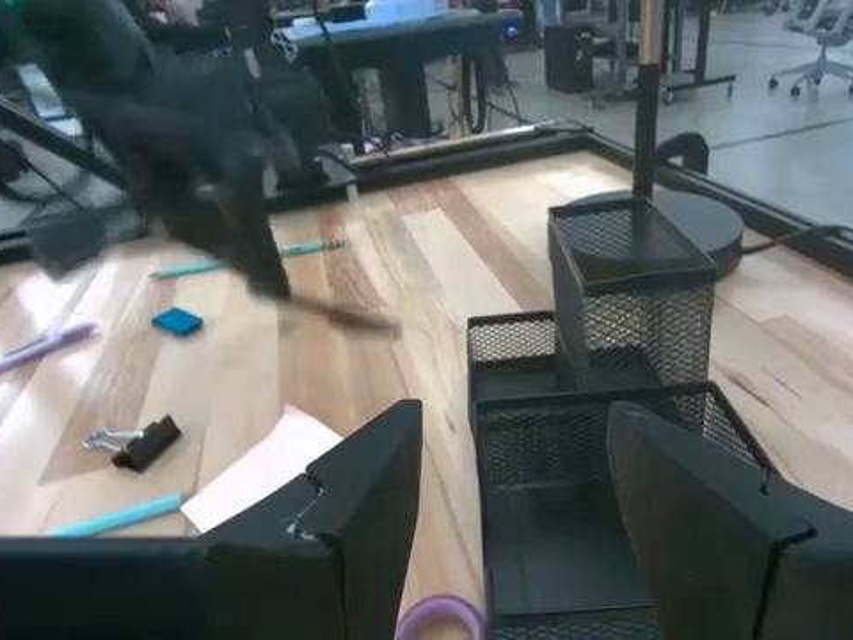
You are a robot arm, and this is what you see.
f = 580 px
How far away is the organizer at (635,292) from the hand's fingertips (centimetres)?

Looks like 14.1 centimetres.

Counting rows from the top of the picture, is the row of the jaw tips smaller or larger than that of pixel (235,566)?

The row number is smaller for the jaw tips.

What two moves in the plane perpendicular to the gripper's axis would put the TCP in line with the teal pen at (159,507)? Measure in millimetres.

Aligning the claw with the teal pen at (159,507) in the gripper frame takes 163 millimetres to the left and 131 millimetres down.

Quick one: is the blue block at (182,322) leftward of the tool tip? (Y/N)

Y

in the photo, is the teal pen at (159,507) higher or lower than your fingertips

In the photo, the teal pen at (159,507) appears lower than the fingertips.

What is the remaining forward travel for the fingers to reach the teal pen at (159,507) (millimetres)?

Approximately 141 millimetres.

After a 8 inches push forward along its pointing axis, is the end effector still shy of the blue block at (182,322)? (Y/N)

Y

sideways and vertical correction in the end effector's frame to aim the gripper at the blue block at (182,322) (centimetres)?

You'd move 23.1 centimetres to the left and 10.1 centimetres down.

